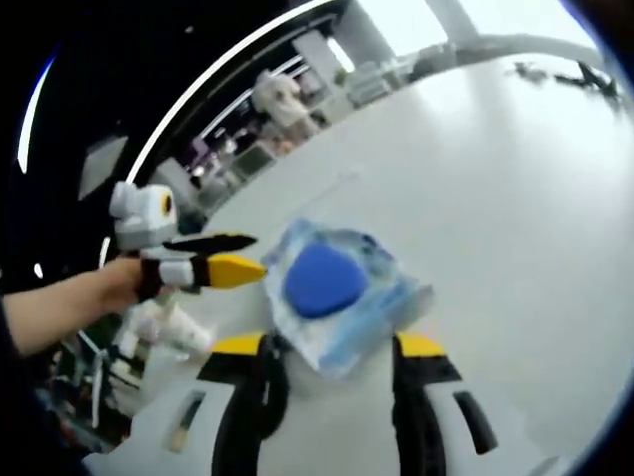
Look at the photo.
Between the spot at <278, 172> and the spot at <218, 331>, the nearer to the camera turns out to be the spot at <218, 331>.
Between the spot at <291, 386> and the spot at <345, 187>, the nearer to the camera turns out to be the spot at <291, 386>.
Between the spot at <472, 365> and the spot at <314, 333>, the nearer to the camera turns out to be the spot at <472, 365>.
From the viewpoint of this photo, the spot at <484, 110> is 25.8 centimetres away.
